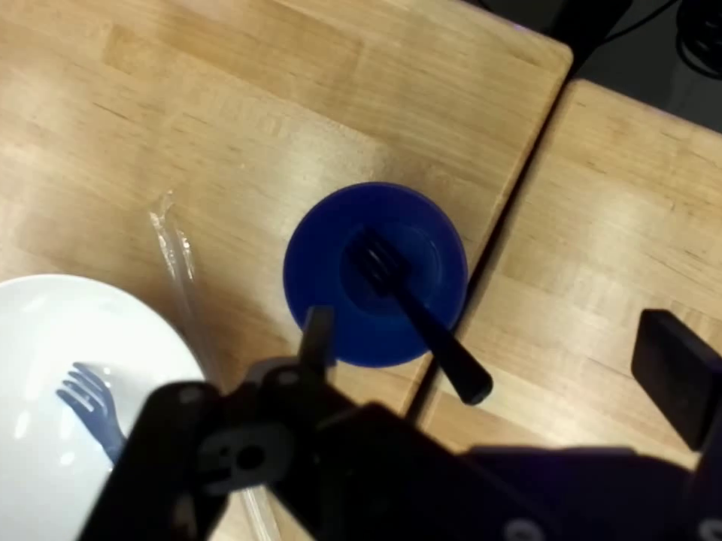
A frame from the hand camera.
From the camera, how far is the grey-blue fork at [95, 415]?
The grey-blue fork at [95, 415] sits 0.337 m from the camera.
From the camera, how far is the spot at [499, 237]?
The spot at [499, 237] sits 0.331 m from the camera.
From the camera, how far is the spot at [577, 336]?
The spot at [577, 336] sits 0.323 m from the camera.
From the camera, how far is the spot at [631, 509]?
The spot at [631, 509] sits 0.081 m from the camera.
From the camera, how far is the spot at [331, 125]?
The spot at [331, 125] sits 0.340 m from the camera.
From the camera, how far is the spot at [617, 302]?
The spot at [617, 302] sits 0.320 m from the camera.
